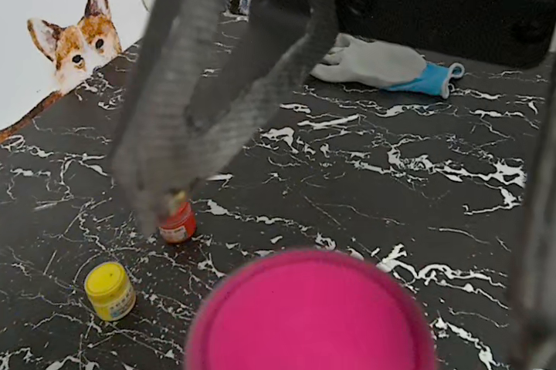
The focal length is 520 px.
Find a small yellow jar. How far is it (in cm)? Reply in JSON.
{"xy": [110, 290], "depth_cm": 42.5}
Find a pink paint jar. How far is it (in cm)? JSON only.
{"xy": [310, 361], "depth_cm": 6.4}
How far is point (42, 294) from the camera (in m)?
0.470
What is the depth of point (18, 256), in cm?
50.9
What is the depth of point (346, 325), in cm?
6.8
